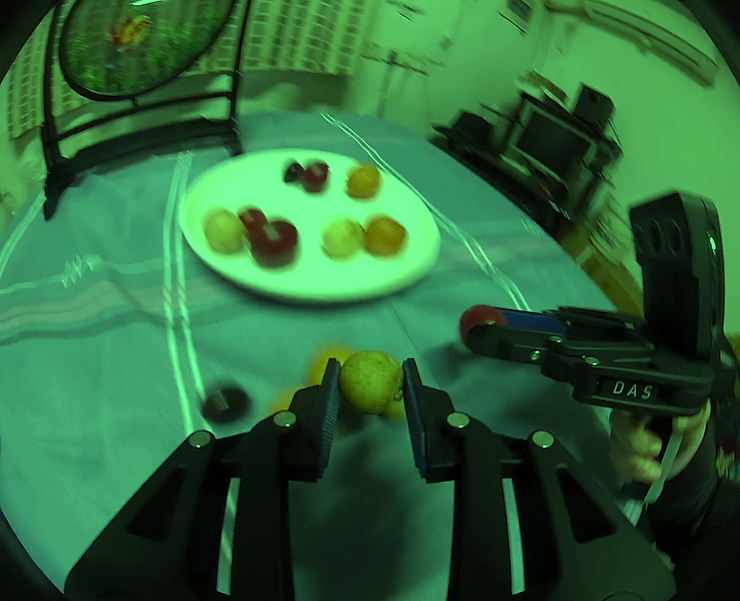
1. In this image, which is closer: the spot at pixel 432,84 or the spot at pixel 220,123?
The spot at pixel 220,123
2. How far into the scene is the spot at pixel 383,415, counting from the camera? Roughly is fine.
Roughly 169 millimeters
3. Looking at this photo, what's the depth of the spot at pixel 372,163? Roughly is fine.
Roughly 416 millimeters
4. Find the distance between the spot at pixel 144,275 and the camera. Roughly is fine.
Roughly 190 millimeters
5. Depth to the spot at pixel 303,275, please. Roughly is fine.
Roughly 229 millimeters
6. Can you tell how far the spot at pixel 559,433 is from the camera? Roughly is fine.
Roughly 178 millimeters
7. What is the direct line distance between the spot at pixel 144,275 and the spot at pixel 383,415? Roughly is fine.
Roughly 227 millimeters
